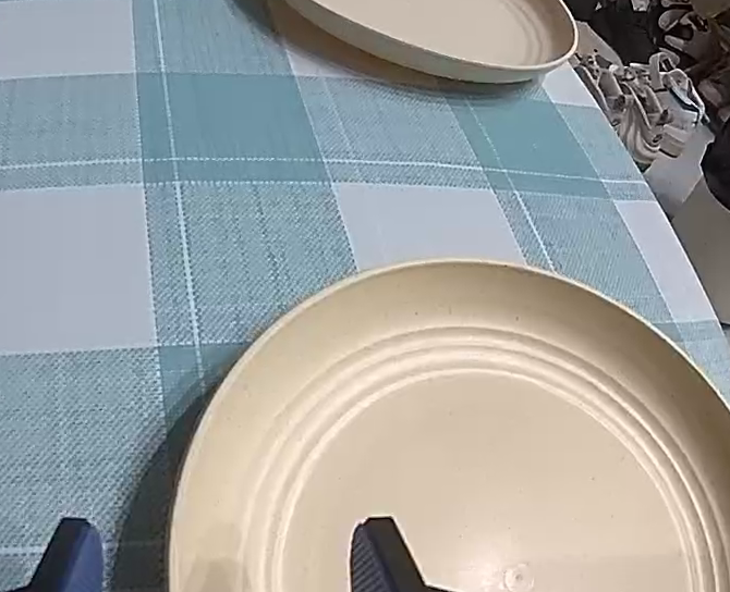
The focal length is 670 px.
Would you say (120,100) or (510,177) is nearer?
(120,100)

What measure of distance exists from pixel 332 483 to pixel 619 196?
0.744 feet

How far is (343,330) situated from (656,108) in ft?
3.705

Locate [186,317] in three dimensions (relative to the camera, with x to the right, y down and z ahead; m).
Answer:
(-0.057, 0.007, 0.209)

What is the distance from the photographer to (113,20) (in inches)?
11.67

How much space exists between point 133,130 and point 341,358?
0.135 metres

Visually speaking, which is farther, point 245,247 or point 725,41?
point 725,41

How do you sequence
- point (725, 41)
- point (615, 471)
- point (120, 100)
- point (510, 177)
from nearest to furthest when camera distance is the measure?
point (615, 471) → point (120, 100) → point (510, 177) → point (725, 41)

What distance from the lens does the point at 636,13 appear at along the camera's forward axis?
1469mm

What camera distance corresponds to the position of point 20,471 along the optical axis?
0.536 ft

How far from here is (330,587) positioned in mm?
159

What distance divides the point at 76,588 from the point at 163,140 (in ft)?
0.652

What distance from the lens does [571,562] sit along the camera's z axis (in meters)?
0.185

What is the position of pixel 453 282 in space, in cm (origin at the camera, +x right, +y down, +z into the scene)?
(2.8, -0.5, 21.2)

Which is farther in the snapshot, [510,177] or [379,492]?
[510,177]

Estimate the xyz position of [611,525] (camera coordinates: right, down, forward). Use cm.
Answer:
(8.1, 7.0, 19.5)

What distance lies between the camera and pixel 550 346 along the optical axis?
0.220 meters

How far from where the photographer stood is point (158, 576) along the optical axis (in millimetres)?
160

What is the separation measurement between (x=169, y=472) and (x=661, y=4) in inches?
71.86

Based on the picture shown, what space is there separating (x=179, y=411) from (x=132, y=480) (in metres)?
0.026

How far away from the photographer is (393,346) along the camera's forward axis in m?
0.202

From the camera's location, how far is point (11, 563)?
0.148 metres

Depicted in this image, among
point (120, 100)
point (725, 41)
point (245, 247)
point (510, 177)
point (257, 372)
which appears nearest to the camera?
point (257, 372)
